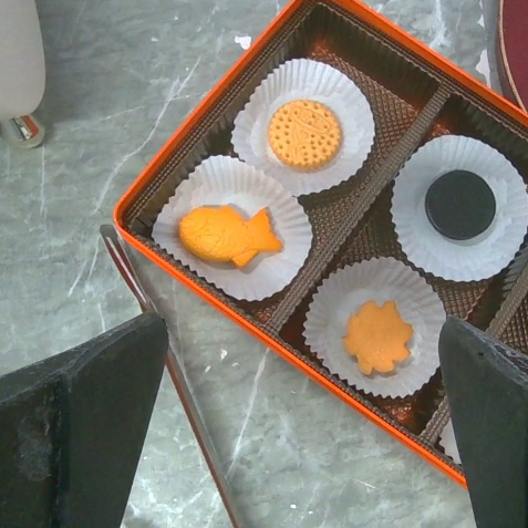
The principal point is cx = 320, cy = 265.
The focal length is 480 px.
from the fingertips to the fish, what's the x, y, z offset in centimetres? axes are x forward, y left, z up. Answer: [14.6, 5.4, 3.5]
